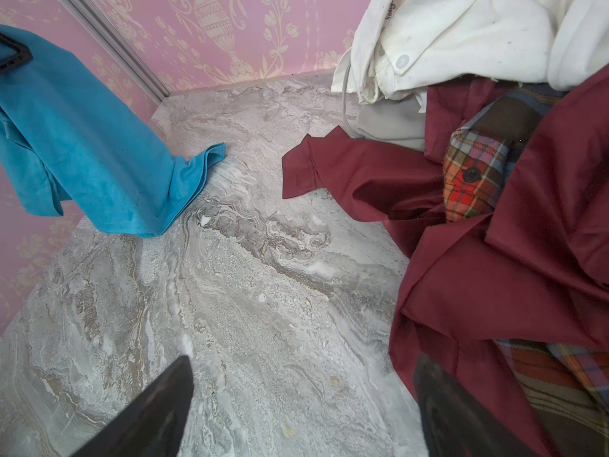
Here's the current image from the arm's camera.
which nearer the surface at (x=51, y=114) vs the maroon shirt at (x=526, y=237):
maroon shirt at (x=526, y=237)
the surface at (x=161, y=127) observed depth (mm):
629
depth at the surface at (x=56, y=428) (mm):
349
